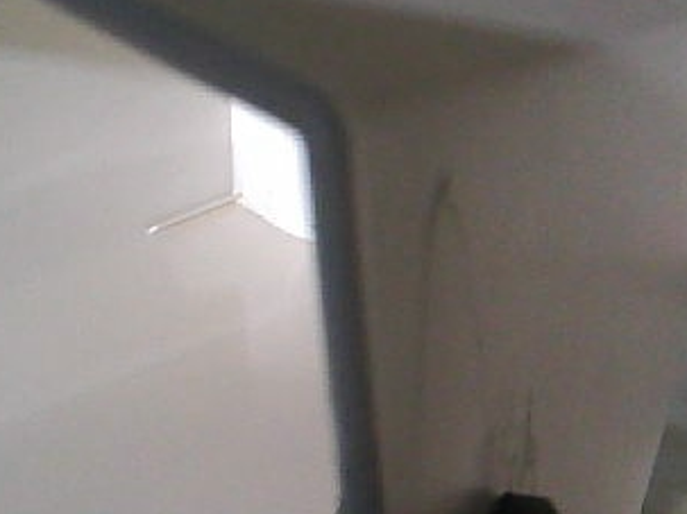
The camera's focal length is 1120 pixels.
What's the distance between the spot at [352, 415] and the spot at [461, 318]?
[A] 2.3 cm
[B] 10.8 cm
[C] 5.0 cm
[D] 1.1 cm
A
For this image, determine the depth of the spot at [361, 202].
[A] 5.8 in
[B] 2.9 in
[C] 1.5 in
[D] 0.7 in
B
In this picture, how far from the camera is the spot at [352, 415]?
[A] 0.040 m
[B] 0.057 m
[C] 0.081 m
C
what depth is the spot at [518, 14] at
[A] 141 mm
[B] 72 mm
A
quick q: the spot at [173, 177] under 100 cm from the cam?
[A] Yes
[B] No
A
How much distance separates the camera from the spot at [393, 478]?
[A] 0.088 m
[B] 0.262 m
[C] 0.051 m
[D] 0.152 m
A
